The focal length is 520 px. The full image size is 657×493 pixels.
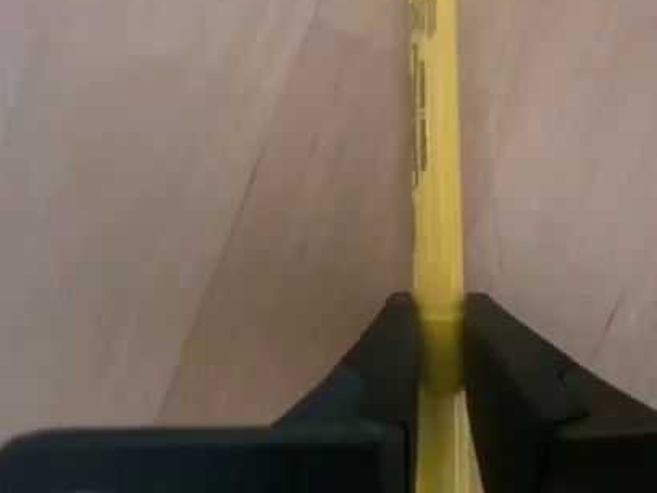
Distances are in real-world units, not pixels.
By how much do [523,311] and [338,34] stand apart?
2.53 inches

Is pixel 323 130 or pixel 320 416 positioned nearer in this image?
pixel 320 416

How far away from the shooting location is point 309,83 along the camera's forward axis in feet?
0.323

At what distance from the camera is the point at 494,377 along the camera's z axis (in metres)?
0.075

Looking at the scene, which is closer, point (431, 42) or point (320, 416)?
point (320, 416)

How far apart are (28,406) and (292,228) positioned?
0.060 meters

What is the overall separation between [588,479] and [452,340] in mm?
46

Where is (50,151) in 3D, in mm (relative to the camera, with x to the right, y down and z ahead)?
(-50, -17, 101)

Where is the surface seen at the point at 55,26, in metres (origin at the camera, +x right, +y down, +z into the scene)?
(-0.049, -0.040, 0.099)

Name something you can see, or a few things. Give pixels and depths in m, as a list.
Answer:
- pencil (433,162): 0.096 m

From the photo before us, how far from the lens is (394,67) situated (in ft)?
0.322

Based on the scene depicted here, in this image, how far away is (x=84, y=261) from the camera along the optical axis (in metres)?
0.102

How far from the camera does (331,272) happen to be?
0.331 feet

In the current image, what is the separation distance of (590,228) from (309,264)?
56mm

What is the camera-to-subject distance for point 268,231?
3.96 inches

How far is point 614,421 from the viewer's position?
0.189 ft

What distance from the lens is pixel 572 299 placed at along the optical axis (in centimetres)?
10.0
